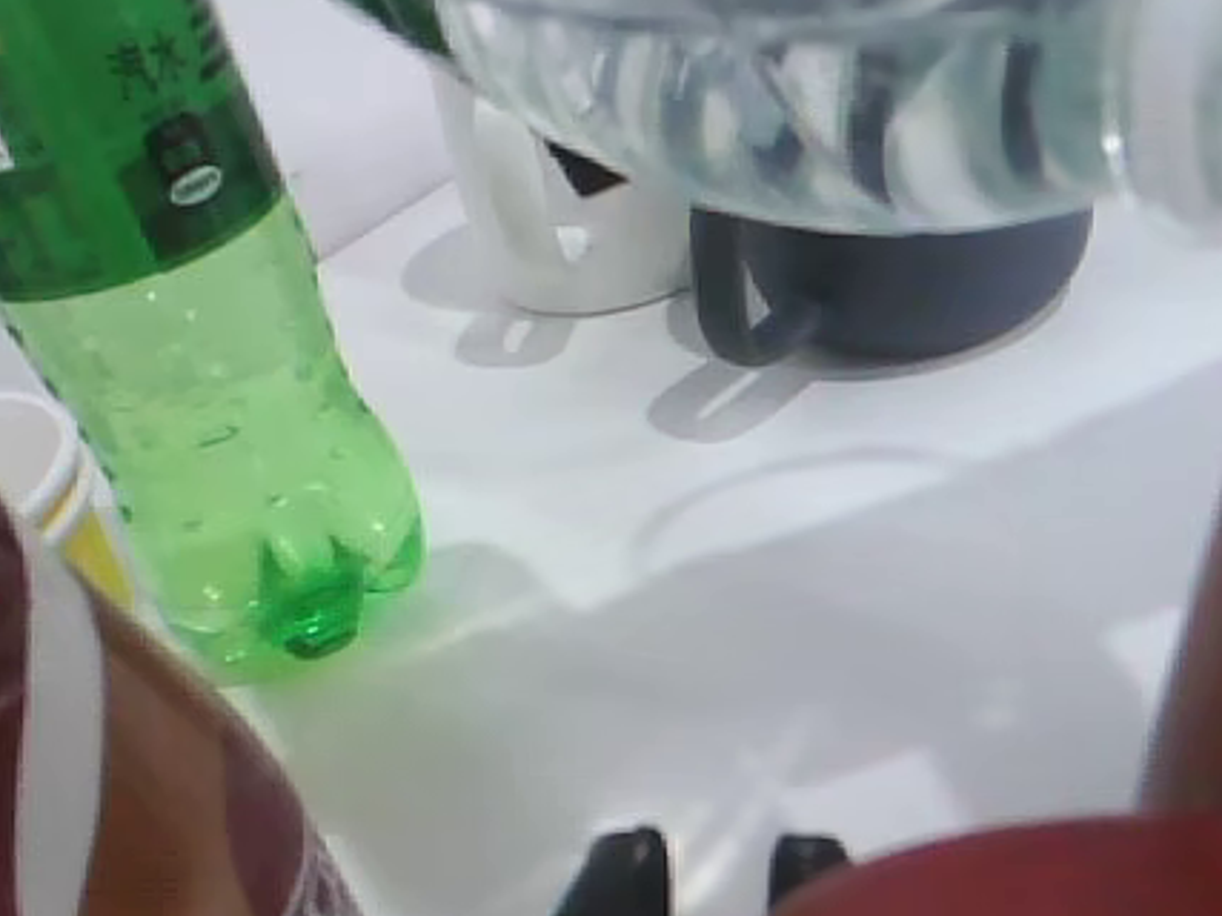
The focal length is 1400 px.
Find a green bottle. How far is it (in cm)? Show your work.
Location: (44, 58)
Edges: (6, 313), (272, 168)
Apparent span = √((272 − 6)² + (313 − 168)²) = 303 px
Real span ≈ 5.5 cm
Distance from the camera = focal length × real span ÷ apparent span = 1400 × 5.5 ÷ 303 = 25.4 cm
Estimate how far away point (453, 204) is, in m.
0.524
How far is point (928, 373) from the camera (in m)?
0.351
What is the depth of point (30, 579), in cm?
13.8
